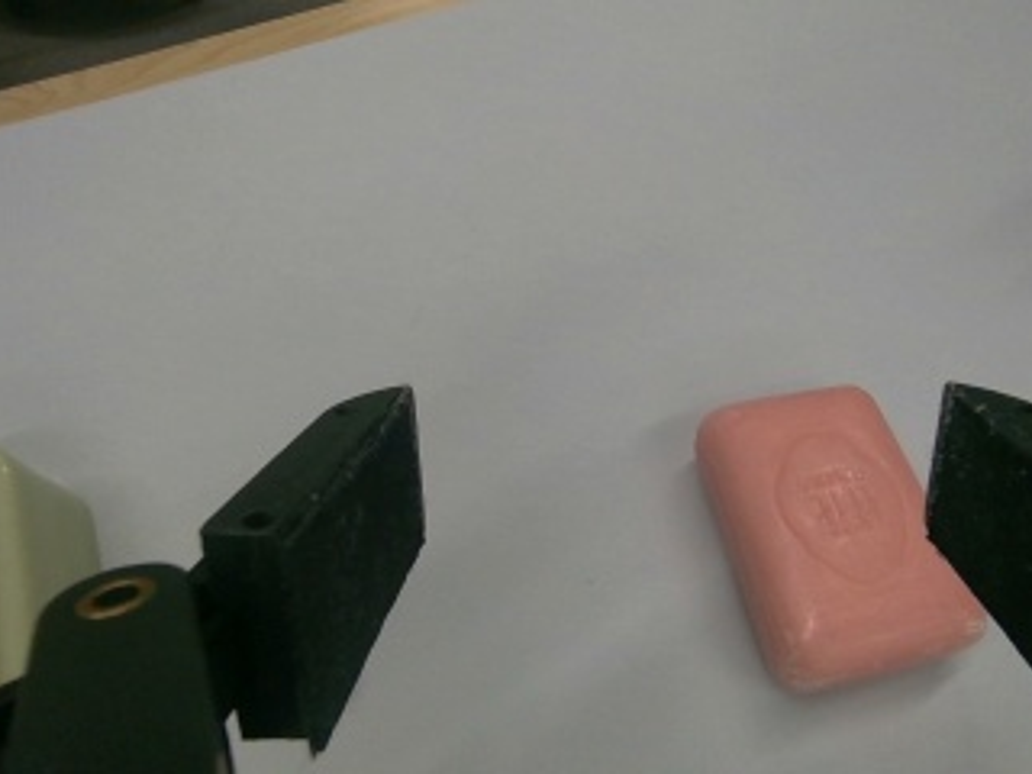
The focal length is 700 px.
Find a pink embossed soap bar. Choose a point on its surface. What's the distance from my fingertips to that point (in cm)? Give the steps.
Where the fingertips would meet: at (663, 433), depth: about 11.4 cm
Pink embossed soap bar: at (862, 604), depth: about 16.7 cm
Ahead = object depth - fingertip depth = 16.7 - 11.4 = 5.3 cm
Right of the fingertips: about 5.2 cm
Down from the fingertips: about 4.4 cm
Distance = sqrt(ahead^2 + right^2 + down^2) = sqrt(5.3^2 + 5.2^2 + 4.4^2) = 8.6 cm
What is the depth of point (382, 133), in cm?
30.8
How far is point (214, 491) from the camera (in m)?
0.208
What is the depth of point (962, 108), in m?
0.331
